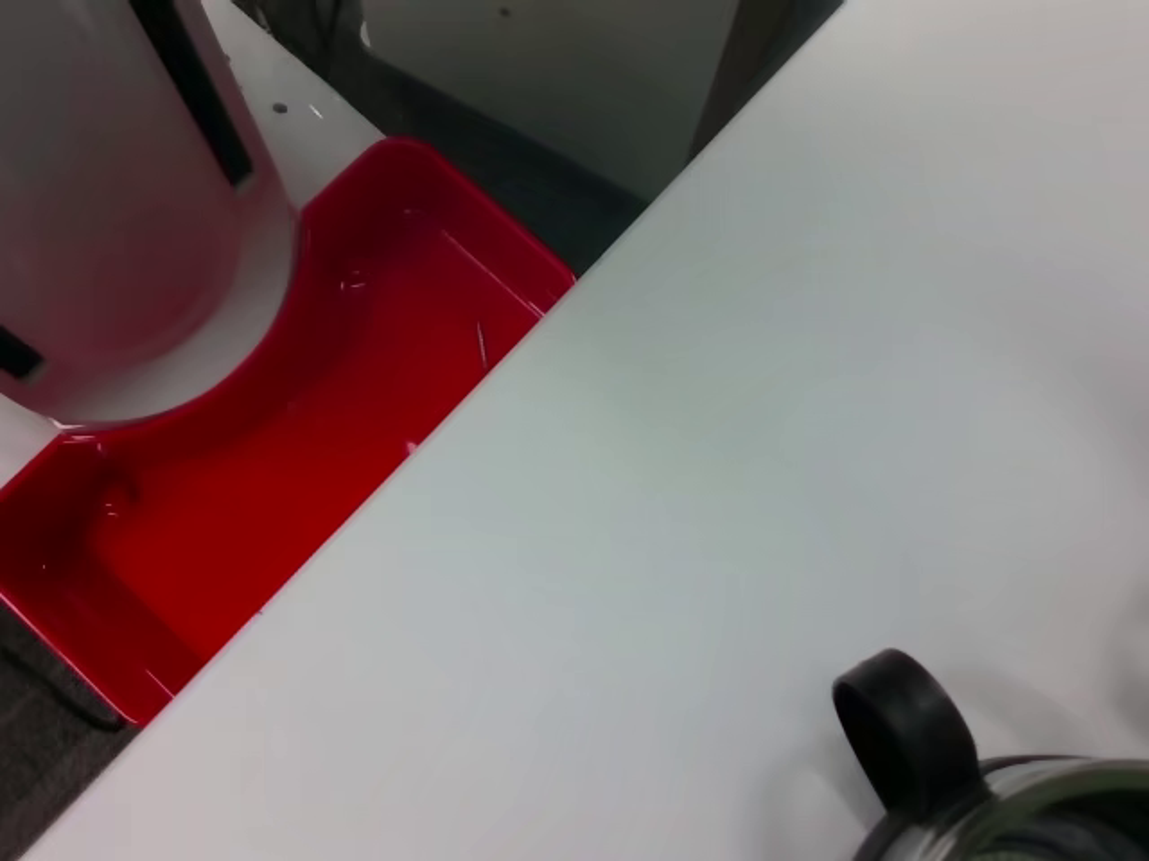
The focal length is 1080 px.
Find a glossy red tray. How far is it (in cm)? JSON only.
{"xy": [271, 487], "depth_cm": 69.9}
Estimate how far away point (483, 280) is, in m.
0.746
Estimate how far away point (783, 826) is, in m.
0.197
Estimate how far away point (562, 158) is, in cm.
103.1
